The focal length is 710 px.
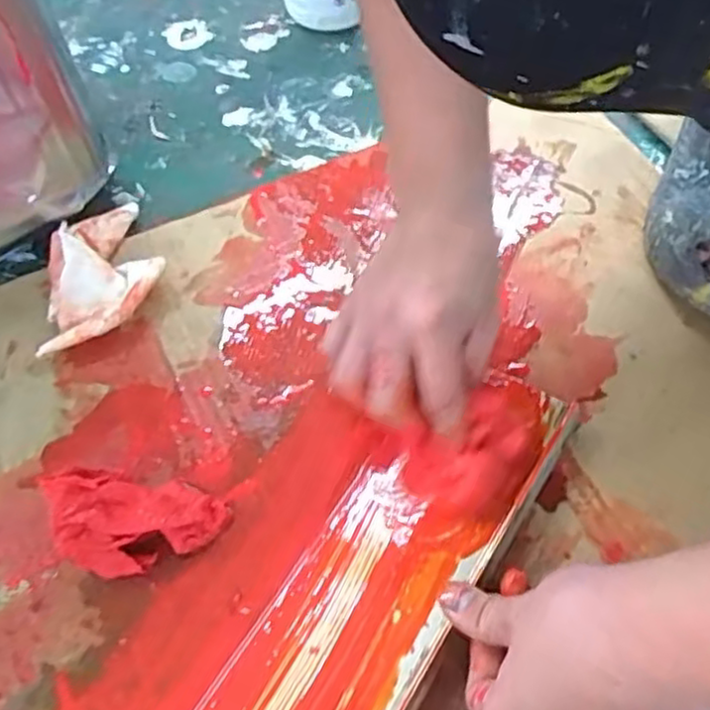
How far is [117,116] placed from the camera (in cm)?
62.9

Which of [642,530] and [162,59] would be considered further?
[162,59]

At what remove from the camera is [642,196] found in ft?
1.794

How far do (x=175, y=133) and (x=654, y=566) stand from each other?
0.531 metres

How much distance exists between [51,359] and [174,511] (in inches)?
6.29

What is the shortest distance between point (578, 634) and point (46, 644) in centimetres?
27.8

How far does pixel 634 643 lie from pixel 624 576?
0.076 feet

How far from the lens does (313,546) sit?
40.1cm

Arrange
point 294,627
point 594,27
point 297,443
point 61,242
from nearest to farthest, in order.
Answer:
point 594,27, point 294,627, point 297,443, point 61,242

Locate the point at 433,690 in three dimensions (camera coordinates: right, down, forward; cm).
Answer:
(4.0, 16.9, 35.8)

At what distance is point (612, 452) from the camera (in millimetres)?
429

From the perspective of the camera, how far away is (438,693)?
35.8 cm

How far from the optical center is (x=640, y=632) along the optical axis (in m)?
0.243

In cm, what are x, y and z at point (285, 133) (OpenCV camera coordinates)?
(-6.0, -19.1, 61.2)

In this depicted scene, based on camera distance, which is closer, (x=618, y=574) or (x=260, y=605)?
(x=618, y=574)

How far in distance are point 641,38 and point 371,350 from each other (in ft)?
0.808

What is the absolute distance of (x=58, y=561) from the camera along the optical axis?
15.93 inches

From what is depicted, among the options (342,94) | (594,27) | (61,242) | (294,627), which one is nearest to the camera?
(594,27)

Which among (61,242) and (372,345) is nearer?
(372,345)

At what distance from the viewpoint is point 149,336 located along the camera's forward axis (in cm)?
48.7

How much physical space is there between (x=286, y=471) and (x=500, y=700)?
7.15 inches

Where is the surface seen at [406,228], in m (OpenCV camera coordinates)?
(0.029, -0.072, 0.407)

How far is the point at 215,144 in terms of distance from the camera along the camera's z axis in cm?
61.3
